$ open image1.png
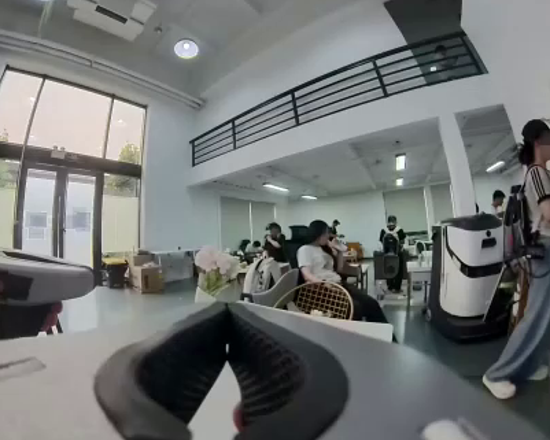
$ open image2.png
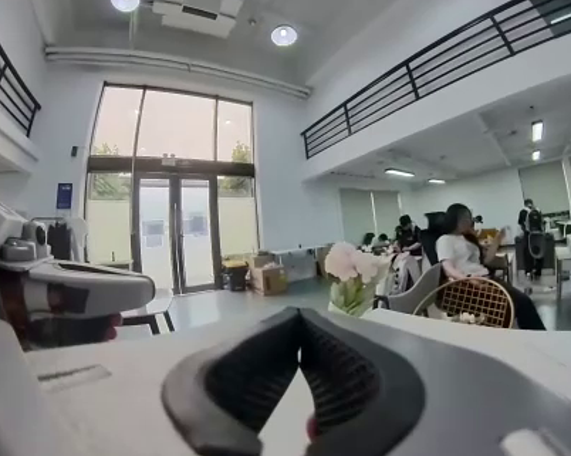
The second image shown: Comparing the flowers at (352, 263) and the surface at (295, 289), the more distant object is the surface at (295, 289).
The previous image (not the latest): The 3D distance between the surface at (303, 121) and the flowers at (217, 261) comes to 3.59 meters.
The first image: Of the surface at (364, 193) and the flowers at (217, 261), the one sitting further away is the surface at (364, 193).
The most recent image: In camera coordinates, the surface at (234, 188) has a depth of 4.75 meters.
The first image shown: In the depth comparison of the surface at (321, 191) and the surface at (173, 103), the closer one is the surface at (173, 103).
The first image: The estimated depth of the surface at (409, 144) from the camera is 3.72 meters.
